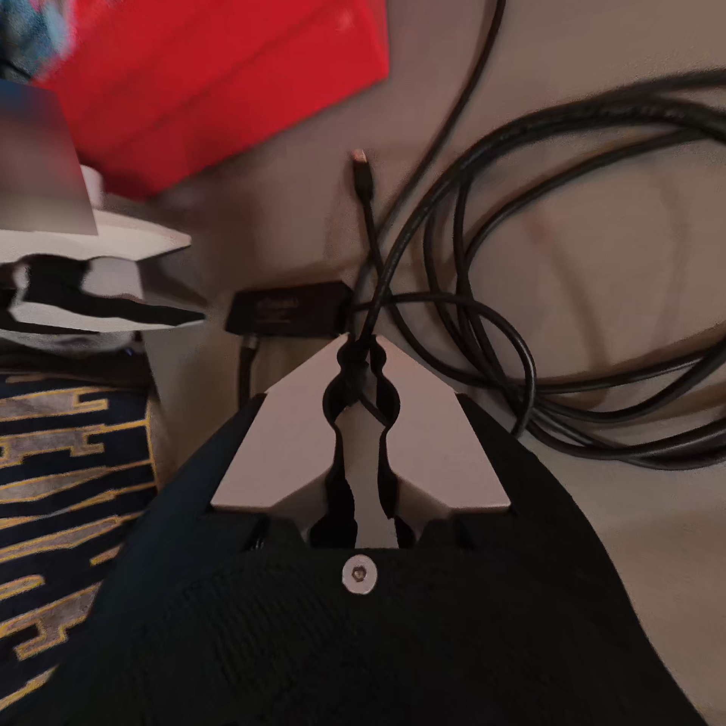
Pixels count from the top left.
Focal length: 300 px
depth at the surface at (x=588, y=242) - 5.5 inches
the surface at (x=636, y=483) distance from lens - 5.1 inches
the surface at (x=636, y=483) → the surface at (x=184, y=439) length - 11.9 inches
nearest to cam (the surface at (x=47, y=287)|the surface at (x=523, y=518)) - the surface at (x=523, y=518)
